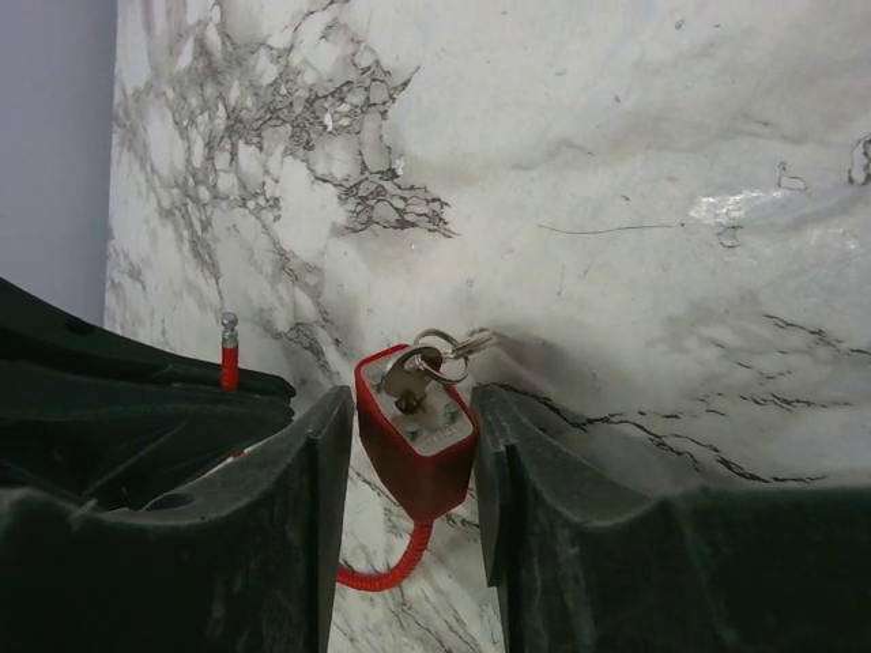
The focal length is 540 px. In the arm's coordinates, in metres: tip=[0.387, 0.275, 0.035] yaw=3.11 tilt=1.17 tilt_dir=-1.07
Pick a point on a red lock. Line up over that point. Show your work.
Red lock: at (422, 452)
Where the gripper would land: (413, 394)
Offset right in the image ≈ 0.021 m
Offset up in the image ≈ -0.011 m
Image right, in the arm's axes = (cos(yaw), sin(yaw)) = (cos(3.11), sin(3.11)) = (-1.000, 0.032)
Image up, in the arm's axes = (-sin(yaw), cos(yaw)) = (-0.032, -1.000)
Move = offset right × image right + offset up × image up = 0.021 × (-1.000, 0.032) + (-0.011) × (-0.032, -1.000) = (-0.021, 0.012) m
New position = tip + move = (0.387, 0.275) + (-0.021, 0.012) = (0.366, 0.287) m
Distance to move = √((-0.021)² + 0.012²) = 0.024 m
Lined up before moving (within 0.02 m)? 0.024 ≥ 0.02, so no
